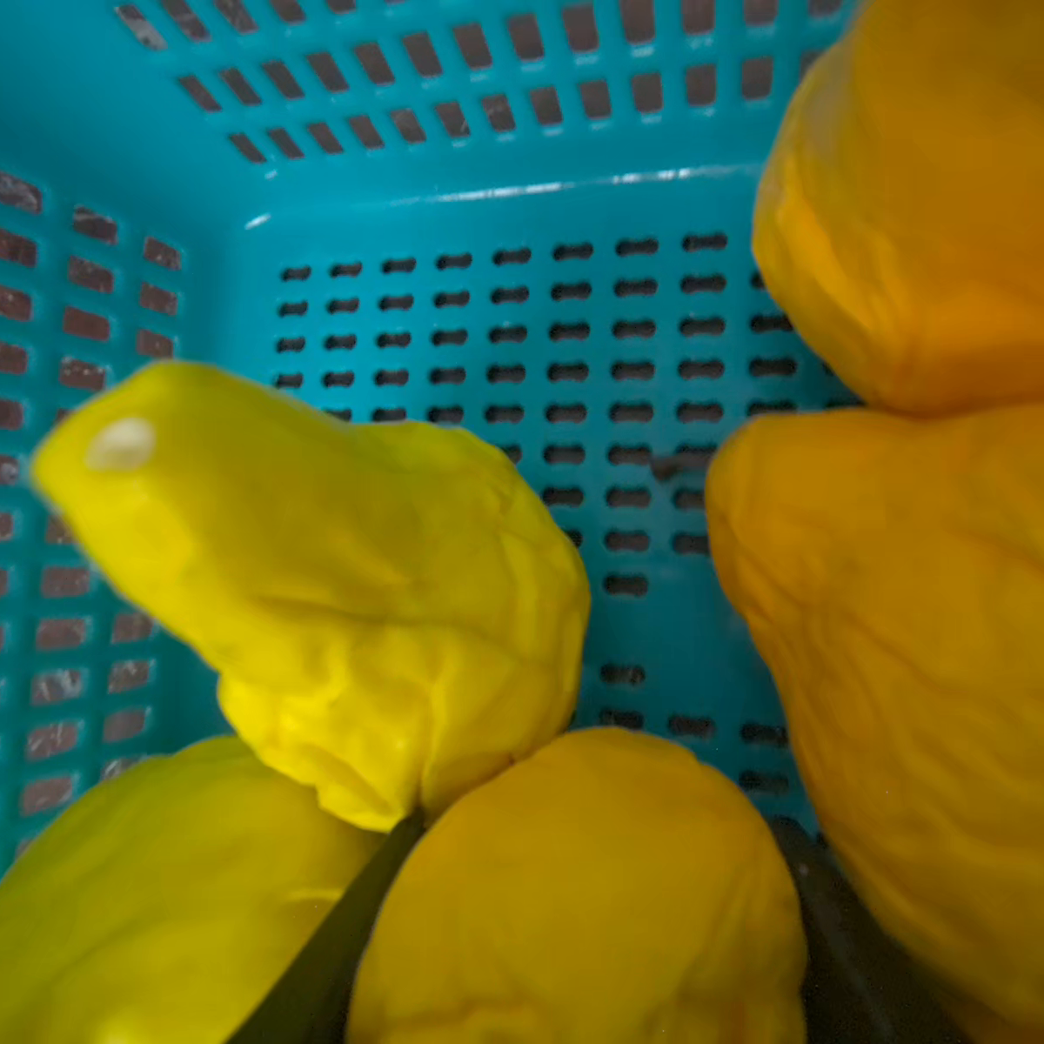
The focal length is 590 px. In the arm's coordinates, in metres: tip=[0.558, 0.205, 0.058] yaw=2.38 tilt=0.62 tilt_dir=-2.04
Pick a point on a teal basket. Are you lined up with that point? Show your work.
Teal basket: at (418, 208)
Spot straight below the gripper: (595, 848)
Error right in the picture ≈ -0.051 m
Error up in the picture ≈ 0.128 m
Picture right, in the arm's axes = (cos(yaw), sin(yaw)) = (cos(2.38), sin(2.38)) = (-0.724, 0.690)
Picture up, in the arm's axes = (-sin(yaw), cos(yaw)) = (-0.690, -0.724)
Move = error right * picture right + error up * picture up = -0.051 * (-0.724, 0.690) + 0.128 * (-0.690, -0.724) = (-0.051, -0.128) m
New position = tip + move = (0.558, 0.205) + (-0.051, -0.128) = (0.507, 0.077) m
Length of the move = sqrt((-0.051)^2 + (-0.128)^2) = 0.138 m
Lined up (within 0.02 m)? 0.138 >= 0.02, so no
